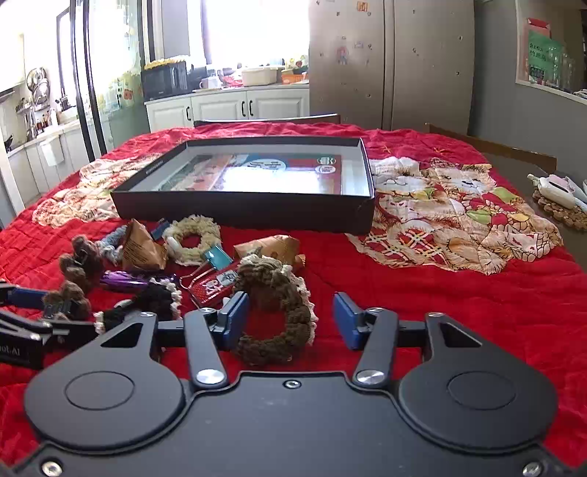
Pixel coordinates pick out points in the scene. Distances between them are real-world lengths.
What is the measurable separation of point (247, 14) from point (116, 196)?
2.285m

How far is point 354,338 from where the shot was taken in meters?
0.089

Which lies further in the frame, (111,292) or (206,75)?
(206,75)

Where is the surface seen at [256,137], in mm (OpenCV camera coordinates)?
(-60, -162, 448)

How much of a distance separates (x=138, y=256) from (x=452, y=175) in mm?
445

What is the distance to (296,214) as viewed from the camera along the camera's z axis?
0.876 ft

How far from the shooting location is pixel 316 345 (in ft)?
0.547

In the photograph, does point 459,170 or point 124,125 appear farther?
point 124,125

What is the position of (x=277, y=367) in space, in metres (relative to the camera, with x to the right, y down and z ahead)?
(-0.009, 0.083, 0.153)

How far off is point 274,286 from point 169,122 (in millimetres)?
2180

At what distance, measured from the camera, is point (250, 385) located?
54mm

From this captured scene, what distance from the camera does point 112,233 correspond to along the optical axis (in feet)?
0.880

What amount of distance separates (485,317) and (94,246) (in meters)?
0.353

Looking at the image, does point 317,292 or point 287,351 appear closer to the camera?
point 287,351

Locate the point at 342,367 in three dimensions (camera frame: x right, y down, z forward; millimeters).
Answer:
(31, 84, 152)

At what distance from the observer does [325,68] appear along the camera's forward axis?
4.041 feet

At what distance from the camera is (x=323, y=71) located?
4.073 ft

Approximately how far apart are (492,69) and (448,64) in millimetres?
252

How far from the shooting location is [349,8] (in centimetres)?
101.3

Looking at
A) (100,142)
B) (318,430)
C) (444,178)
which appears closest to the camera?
(318,430)

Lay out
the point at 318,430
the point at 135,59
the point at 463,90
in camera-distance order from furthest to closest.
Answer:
the point at 135,59, the point at 463,90, the point at 318,430

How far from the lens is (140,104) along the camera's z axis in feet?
6.310

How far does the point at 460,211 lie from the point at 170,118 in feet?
7.078
